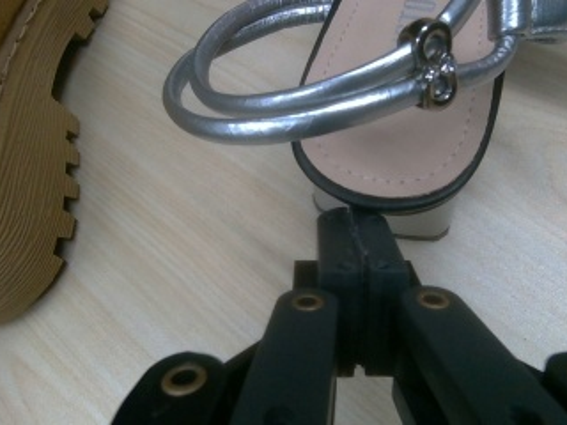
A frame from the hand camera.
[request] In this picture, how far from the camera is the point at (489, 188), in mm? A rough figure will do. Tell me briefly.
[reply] It's roughly 132 millimetres from the lens.
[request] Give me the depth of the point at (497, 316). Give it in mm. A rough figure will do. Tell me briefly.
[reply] Approximately 121 millimetres.
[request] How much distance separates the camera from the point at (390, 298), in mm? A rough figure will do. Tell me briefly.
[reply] It's roughly 75 millimetres from the lens.
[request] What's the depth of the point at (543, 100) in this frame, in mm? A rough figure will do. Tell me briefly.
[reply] About 135 millimetres.
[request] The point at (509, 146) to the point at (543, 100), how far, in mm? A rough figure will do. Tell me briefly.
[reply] About 22 millimetres, straight-line.
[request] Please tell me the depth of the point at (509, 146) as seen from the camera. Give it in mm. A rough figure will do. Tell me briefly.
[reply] It's about 134 millimetres away.
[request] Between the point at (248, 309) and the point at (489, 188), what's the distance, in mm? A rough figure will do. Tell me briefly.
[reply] Just about 99 millimetres.
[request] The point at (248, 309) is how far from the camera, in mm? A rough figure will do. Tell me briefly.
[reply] The point at (248, 309) sits about 147 millimetres away.
